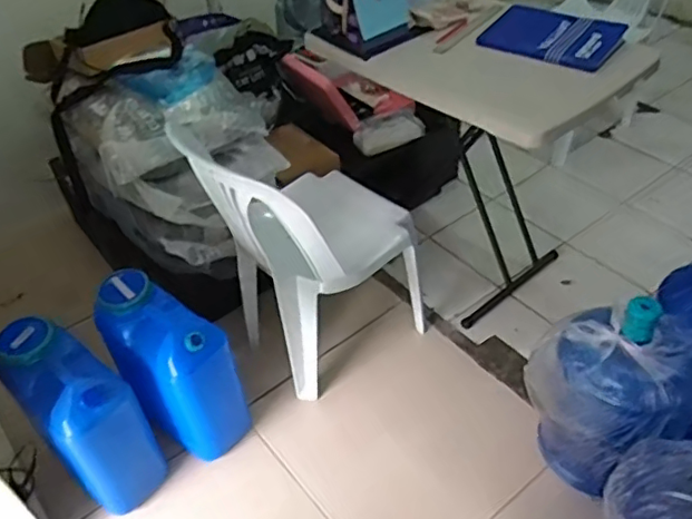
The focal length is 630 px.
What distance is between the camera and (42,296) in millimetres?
1815

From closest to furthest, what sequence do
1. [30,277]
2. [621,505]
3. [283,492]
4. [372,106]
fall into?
1. [621,505]
2. [283,492]
3. [30,277]
4. [372,106]

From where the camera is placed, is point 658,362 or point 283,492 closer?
point 658,362

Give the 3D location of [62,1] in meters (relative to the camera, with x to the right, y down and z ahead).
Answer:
(-0.764, -0.697, 1.647)

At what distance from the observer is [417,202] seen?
2.096 meters

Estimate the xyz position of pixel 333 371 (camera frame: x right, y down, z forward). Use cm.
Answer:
(-3.2, 28.1, 156.9)

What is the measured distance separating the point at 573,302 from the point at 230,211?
987 millimetres

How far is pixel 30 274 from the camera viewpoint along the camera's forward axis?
1.793 m

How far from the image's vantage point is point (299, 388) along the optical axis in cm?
152.3

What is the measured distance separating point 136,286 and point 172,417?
0.292 metres

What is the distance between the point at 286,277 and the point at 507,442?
0.614 meters

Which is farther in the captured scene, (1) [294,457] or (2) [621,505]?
(1) [294,457]

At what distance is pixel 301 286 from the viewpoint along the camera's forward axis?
1.361 meters

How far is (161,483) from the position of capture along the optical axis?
4.556 feet

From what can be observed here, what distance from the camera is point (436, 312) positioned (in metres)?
1.708

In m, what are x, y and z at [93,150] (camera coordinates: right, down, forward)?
(-0.598, -0.257, 1.446)

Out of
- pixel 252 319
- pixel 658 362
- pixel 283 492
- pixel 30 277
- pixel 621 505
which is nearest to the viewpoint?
pixel 621 505

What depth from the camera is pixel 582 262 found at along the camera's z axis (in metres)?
1.747

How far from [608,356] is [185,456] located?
93.1cm

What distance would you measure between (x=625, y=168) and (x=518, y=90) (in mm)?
913

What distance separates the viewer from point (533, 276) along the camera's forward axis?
1750mm

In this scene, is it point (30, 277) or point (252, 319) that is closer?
point (252, 319)

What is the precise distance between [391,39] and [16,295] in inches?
49.76
